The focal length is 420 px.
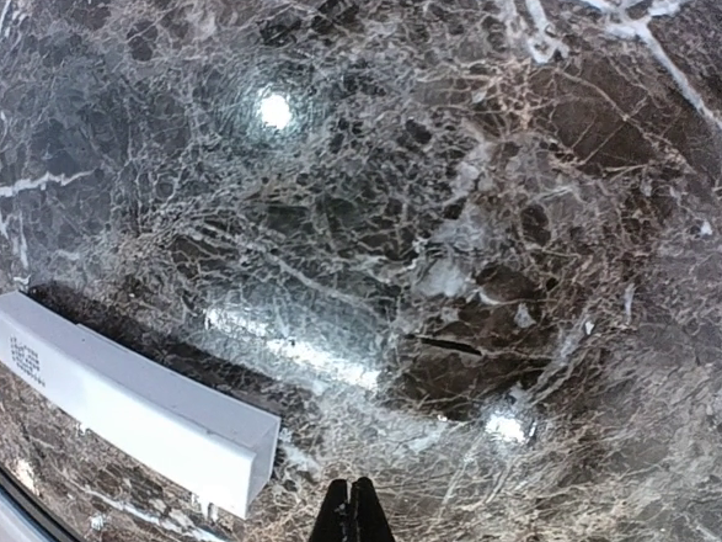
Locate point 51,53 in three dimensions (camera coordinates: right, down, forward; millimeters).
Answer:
(-138, -99, 136)

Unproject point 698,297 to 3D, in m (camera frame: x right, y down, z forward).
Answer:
(0.096, 0.007, 0.093)

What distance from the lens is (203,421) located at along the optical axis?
0.387 feet

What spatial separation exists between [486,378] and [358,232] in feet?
0.181

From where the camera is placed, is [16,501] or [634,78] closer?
[634,78]

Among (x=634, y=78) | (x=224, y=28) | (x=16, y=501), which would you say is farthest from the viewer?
(x=16, y=501)

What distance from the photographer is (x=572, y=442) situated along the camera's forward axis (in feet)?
0.361

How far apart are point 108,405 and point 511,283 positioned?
13.5 cm

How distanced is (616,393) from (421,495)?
0.233 ft

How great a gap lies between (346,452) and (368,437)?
0.010 m

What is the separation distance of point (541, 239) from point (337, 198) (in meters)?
0.056

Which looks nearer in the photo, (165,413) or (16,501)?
(165,413)

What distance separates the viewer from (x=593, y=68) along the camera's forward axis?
91mm

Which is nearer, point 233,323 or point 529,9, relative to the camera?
point 529,9

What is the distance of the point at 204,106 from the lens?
121 millimetres

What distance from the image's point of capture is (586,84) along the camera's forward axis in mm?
93

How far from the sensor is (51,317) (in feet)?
0.484

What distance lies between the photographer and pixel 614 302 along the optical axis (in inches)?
3.97

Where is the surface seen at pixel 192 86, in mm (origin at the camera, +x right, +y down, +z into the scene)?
(-54, -60, 121)

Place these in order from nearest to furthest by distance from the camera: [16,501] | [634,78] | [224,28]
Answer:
[634,78]
[224,28]
[16,501]

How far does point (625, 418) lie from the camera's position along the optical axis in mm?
105

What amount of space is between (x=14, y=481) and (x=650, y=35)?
17.15 inches

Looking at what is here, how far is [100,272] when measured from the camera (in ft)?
0.479
